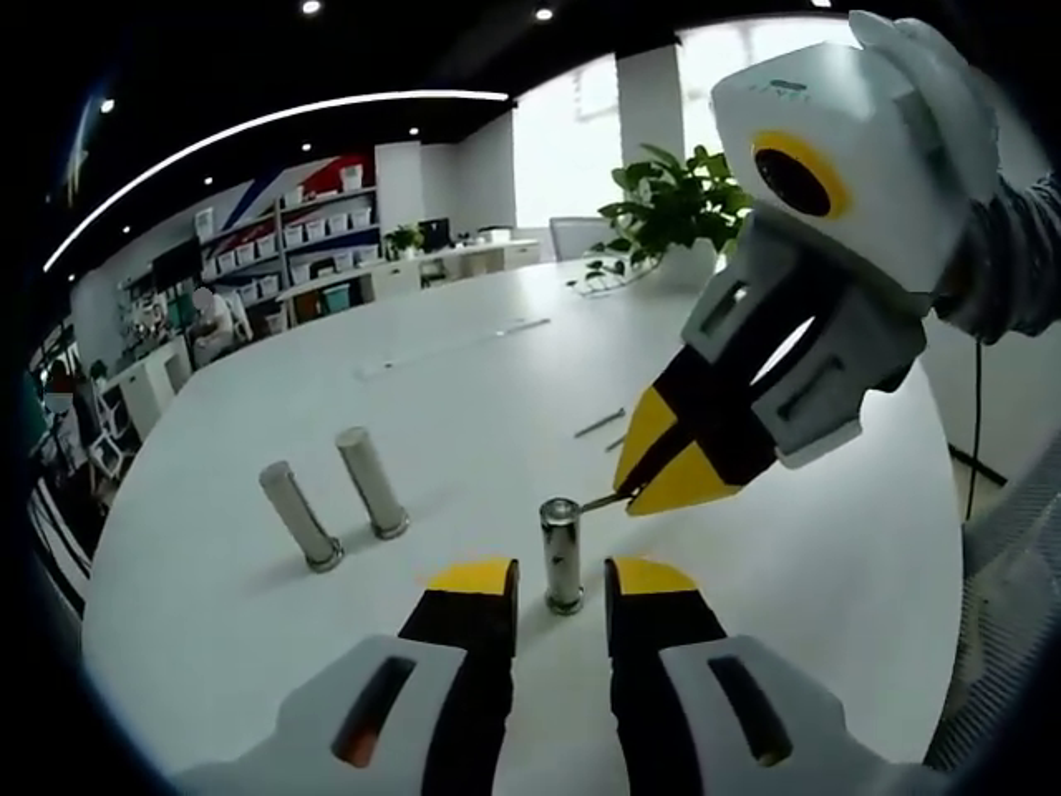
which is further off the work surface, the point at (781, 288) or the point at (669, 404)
point at (781, 288)
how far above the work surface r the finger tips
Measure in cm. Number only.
4.2
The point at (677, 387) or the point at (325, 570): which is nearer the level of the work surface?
point at (325, 570)
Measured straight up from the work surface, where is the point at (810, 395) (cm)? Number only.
10.5
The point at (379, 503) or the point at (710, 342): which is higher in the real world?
point at (710, 342)
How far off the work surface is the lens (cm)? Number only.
15.0
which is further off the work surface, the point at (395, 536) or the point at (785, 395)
point at (785, 395)
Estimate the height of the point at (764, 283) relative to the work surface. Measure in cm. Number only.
13.3
